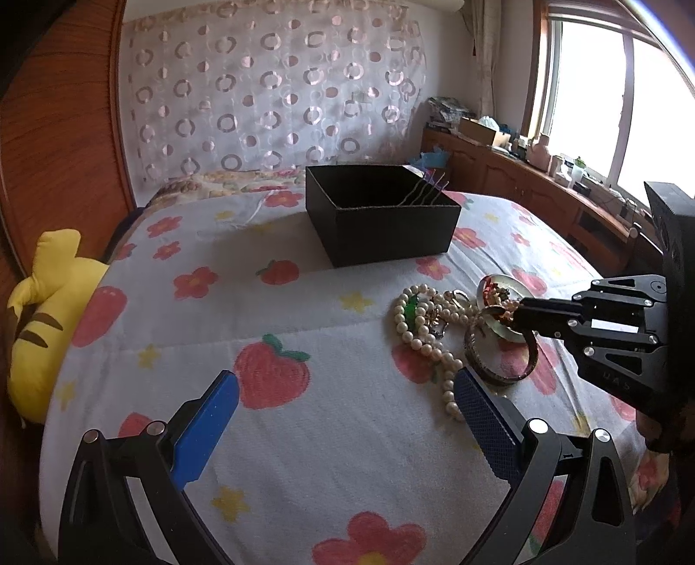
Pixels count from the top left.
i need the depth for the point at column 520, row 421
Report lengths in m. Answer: 0.066 m
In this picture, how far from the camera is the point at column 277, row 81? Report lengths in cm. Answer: 138.2 cm
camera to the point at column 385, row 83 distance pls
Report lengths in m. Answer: 1.549 m
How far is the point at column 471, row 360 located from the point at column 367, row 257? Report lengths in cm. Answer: 12.6 cm
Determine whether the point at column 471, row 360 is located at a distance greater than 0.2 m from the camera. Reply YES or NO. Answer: NO
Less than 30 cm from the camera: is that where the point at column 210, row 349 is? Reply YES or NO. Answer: YES
